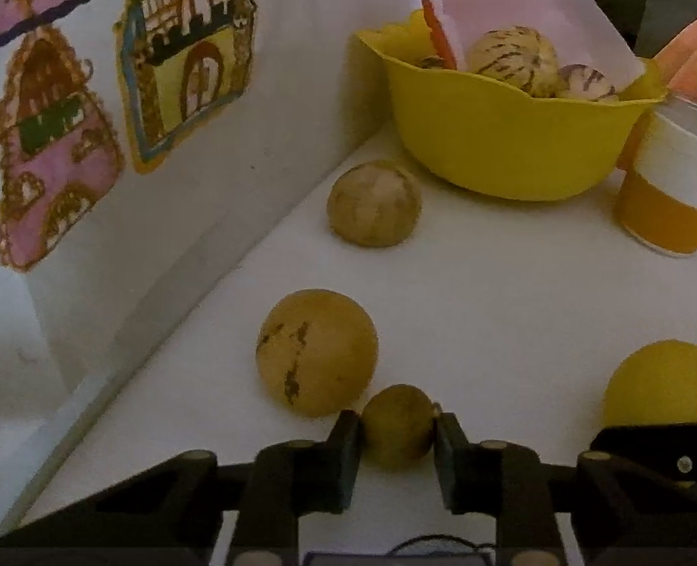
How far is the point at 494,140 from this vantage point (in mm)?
252

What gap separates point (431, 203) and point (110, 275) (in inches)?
8.31

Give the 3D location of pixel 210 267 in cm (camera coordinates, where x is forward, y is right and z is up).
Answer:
(21.8, -6.5, 0.8)

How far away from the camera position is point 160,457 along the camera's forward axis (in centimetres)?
15.3

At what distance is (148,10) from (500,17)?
21.5 cm

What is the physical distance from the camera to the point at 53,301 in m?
0.115

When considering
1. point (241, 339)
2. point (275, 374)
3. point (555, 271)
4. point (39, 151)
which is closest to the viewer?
point (39, 151)

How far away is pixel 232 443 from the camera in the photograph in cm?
16.1

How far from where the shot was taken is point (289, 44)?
215 millimetres

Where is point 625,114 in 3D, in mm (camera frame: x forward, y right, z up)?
(227, 156, 100)

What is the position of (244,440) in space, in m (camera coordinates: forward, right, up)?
(0.163, -0.039, -0.056)

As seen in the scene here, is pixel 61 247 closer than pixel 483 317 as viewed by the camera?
Yes

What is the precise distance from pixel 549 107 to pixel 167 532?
0.240 metres

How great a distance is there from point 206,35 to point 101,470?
15.9 cm

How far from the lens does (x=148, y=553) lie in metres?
0.058

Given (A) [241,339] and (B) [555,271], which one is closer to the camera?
(A) [241,339]

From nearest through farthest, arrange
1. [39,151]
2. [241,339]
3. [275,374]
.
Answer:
[39,151]
[275,374]
[241,339]

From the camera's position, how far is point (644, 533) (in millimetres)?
55

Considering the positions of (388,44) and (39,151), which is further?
(388,44)

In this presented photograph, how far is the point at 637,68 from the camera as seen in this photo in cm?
27.0

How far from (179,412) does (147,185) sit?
8.4 cm

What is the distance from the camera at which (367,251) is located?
25.5cm

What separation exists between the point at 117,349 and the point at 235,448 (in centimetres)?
6.0
